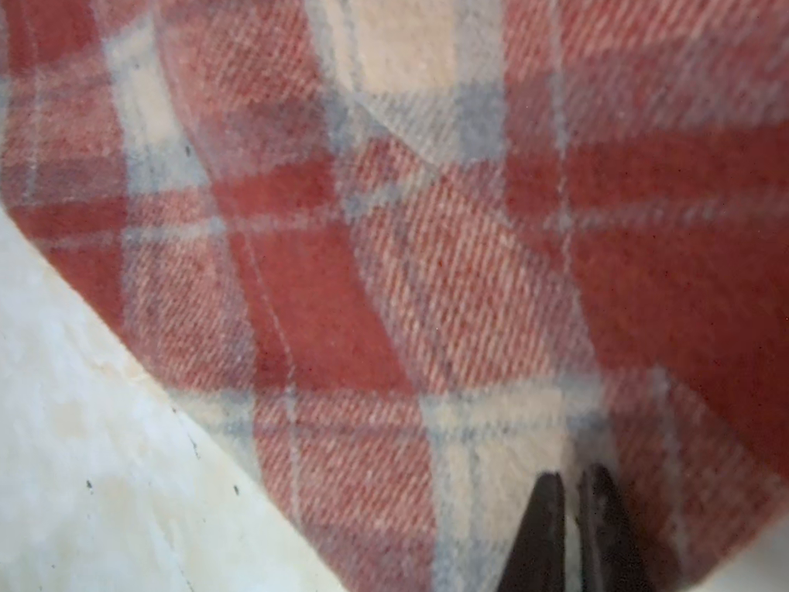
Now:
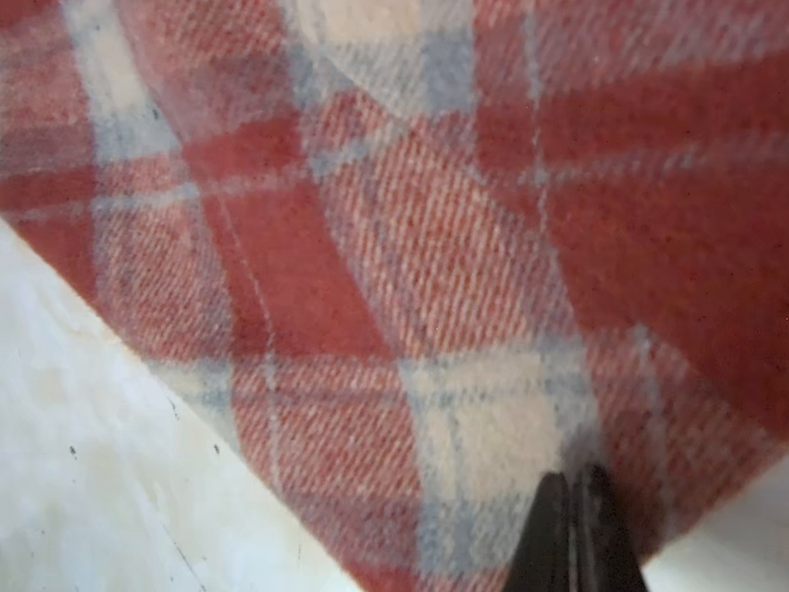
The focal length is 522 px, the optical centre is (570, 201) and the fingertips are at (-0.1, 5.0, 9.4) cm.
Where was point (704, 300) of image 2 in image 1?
[722, 345]
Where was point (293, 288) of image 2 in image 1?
[315, 324]
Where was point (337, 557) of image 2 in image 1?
[352, 590]
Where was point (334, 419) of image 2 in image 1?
[352, 453]
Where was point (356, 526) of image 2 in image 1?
[373, 560]
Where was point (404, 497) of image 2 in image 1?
[420, 533]
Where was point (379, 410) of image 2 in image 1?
[397, 445]
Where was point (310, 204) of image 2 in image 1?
[340, 244]
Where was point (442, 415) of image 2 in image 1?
[463, 450]
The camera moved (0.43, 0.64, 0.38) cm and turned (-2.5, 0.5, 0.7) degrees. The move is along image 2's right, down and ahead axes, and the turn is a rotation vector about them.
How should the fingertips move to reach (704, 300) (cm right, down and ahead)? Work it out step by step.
Match in image 1: (722, 345)
Lens distortion: small, but non-square pixels can throw off triangulation
Depth ~ 8.4 cm
Right of the camera = (x - centre x) * depth / focal length = (704 - 570) * 8.4 / 522 = 2.2 cm
Down from the camera = (y - centre y) * depth / focal length = (300 - 201) * 8.4 / 522 = 1.6 cm
Offset = (right, down, depth) - fingertips = (2.2, 1.6, 8.4) - (-0.1, 5.0, 9.4) = (2.3, -3.4, -1.0) cm
Between the fingers? no
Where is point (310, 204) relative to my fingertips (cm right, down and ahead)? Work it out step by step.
Match in image 1: (340, 244)
Lens distortion: small, but non-square pixels can throw off triangulation
Depth ~ 10.6 cm
Right of the camera = (x - centre x) * depth / focal length = (310 - 570) * 10.6 / 522 = -5.3 cm
Down from the camera = (y - centre y) * depth / focal length = (204 - 201) * 10.6 / 522 = 0.1 cm
Offset = (right, down, depth) - fingertips = (-5.3, 0.1, 10.6) - (-0.1, 5.0, 9.4) = (-5.2, -4.9, 1.2) cm
Between the fingers? no
